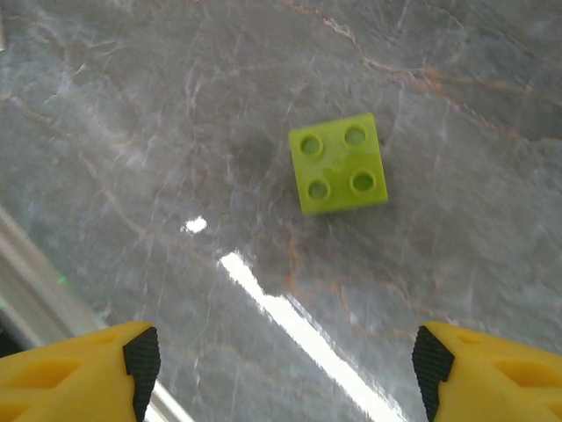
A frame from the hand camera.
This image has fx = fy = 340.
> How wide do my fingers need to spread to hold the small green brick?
3.1 cm
